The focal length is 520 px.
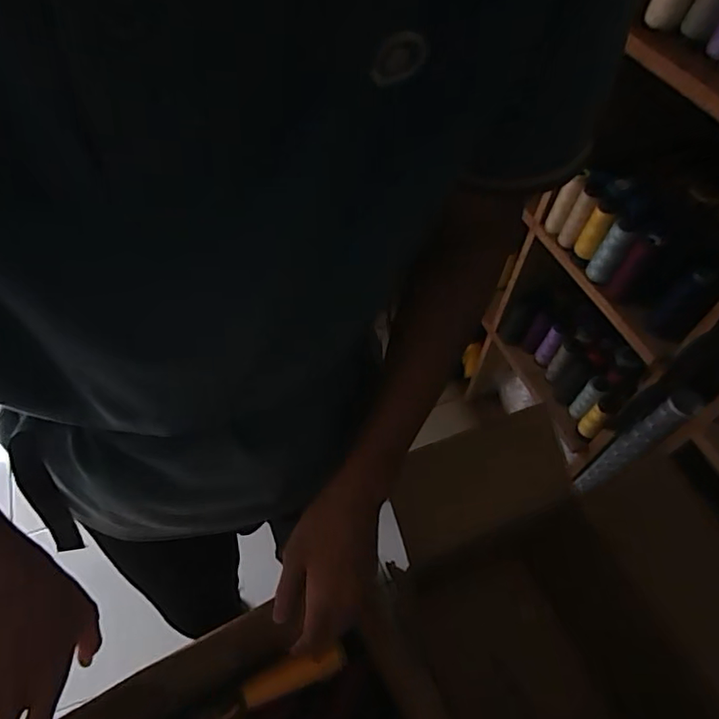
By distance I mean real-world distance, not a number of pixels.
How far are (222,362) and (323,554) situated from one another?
176 millimetres

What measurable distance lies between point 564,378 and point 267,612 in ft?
2.577

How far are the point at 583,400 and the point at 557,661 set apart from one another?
474 millimetres

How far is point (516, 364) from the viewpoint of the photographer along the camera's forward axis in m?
1.138

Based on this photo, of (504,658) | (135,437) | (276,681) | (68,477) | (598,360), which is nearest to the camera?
(135,437)

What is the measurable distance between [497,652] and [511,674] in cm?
3.5

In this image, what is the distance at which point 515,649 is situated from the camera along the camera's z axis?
2.503ft

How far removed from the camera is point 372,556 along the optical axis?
1.440ft

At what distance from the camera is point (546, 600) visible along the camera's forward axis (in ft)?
2.474

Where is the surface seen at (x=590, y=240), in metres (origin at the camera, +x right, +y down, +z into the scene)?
(0.364, -0.185, 0.835)

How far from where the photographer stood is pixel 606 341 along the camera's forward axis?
104.8 cm

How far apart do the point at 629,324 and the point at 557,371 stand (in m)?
0.254

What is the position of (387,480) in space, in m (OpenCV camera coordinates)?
(0.023, 0.099, 0.421)

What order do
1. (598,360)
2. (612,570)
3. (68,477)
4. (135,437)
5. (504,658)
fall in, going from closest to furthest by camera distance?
(135,437) < (68,477) < (612,570) < (504,658) < (598,360)

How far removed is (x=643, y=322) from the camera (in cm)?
80.6

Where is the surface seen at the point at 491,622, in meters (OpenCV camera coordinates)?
(0.206, 0.413, 0.801)

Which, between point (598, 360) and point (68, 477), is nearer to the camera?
point (68, 477)

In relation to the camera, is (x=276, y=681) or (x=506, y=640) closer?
(x=276, y=681)

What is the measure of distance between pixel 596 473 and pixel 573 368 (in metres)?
0.209

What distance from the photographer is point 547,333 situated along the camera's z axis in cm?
107.7

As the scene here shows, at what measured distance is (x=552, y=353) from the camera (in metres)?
1.069

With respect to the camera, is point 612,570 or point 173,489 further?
point 612,570

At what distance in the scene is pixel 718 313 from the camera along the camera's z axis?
693 mm
